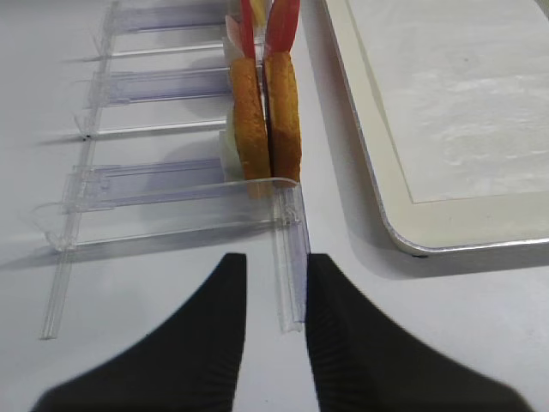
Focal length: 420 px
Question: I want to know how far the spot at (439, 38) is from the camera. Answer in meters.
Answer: It's roughly 0.433m from the lens.

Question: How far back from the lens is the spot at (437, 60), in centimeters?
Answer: About 41.5cm from the camera.

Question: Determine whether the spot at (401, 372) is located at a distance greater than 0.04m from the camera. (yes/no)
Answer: Yes

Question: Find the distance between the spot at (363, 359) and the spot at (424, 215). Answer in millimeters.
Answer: Best guess: 271mm.

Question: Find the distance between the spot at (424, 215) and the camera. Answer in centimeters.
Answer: Depth: 31.9cm.

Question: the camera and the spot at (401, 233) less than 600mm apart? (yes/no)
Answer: Yes

